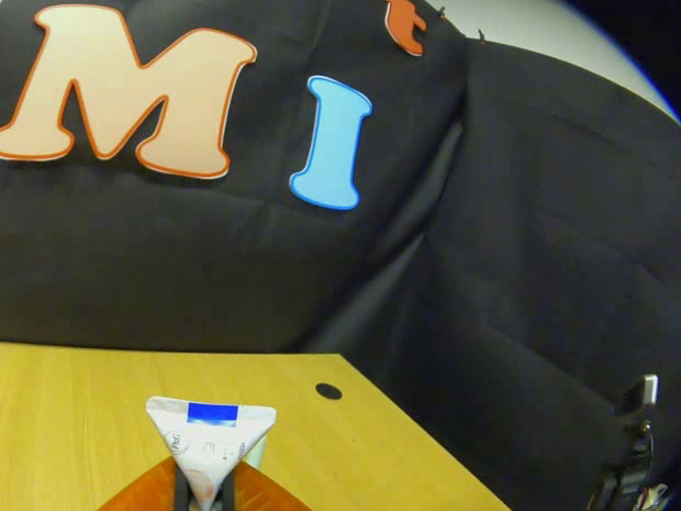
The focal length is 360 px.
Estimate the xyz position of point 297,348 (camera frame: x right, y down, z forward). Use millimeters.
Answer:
(-88, 227, 729)

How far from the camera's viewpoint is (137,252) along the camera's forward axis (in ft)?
1.52

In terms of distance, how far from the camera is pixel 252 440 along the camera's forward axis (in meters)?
0.11

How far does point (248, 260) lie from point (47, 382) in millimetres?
396

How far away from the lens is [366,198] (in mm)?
712

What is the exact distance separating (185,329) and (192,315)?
0.03m

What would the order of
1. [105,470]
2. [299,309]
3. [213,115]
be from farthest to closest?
[299,309], [213,115], [105,470]

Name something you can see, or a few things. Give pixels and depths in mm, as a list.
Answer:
- white toothpaste tube [212,445]: 105 mm

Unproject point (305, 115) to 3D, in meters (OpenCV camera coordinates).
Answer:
(-0.040, -0.283, 0.588)

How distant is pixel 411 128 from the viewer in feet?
2.47

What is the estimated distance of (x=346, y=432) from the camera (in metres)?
0.48

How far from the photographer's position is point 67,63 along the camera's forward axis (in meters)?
0.30

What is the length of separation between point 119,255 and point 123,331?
15.2 centimetres

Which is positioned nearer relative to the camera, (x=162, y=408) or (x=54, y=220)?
(x=162, y=408)

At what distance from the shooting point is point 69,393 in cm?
32.0

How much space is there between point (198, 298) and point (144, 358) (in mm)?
149

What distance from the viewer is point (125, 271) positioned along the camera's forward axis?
0.46m

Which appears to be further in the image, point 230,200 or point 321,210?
point 321,210
